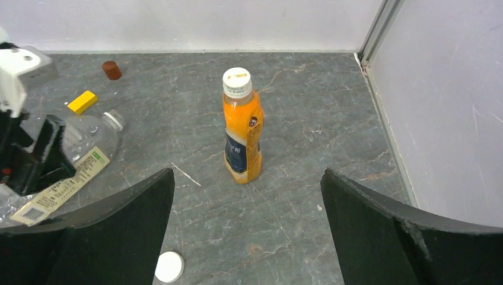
1. With pixel rows counted downward from the top edge, which has the smaller row number, the orange bottle at x=242, y=136 or the loose white cap at x=169, y=266?
the orange bottle
2. Which has less clearance from the photo's top edge, the loose white cap at x=169, y=266 or the orange bottle at x=242, y=136?
the orange bottle
